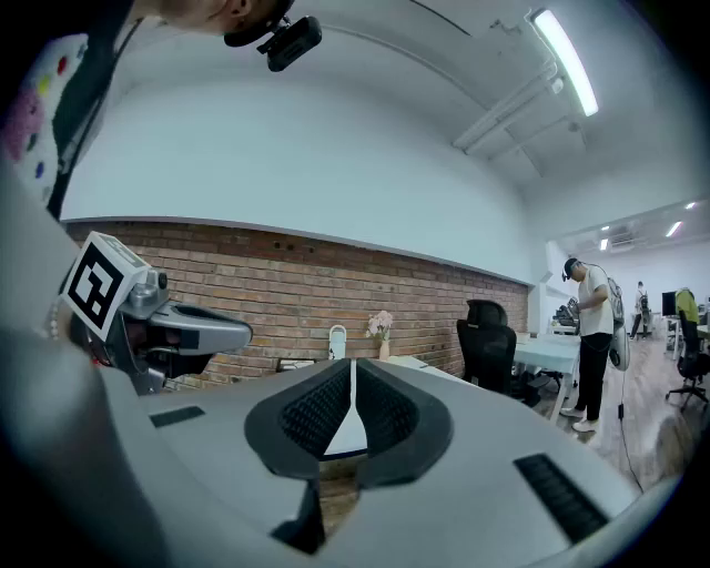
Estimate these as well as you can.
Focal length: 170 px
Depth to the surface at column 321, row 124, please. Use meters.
0.879 m

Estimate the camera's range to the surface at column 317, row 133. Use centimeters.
86.5 cm

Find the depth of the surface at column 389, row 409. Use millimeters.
71 mm

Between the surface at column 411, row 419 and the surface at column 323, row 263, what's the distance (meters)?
0.925 m

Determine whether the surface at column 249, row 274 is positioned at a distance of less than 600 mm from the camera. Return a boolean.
false

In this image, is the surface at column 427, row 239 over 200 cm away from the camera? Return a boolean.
false

